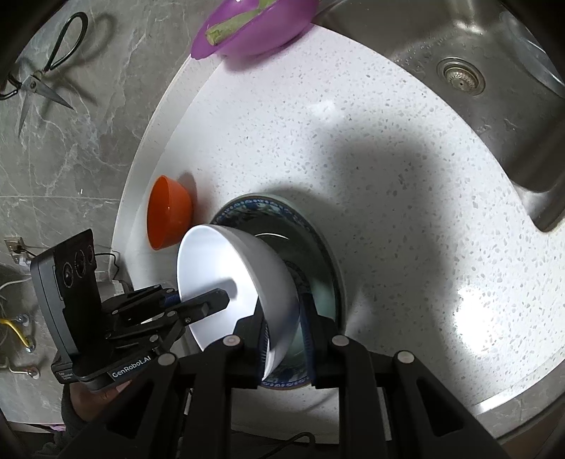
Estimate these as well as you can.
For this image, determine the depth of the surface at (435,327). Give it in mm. 109 millimetres
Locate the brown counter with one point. Not in the image
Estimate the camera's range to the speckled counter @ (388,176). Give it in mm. 133 millimetres
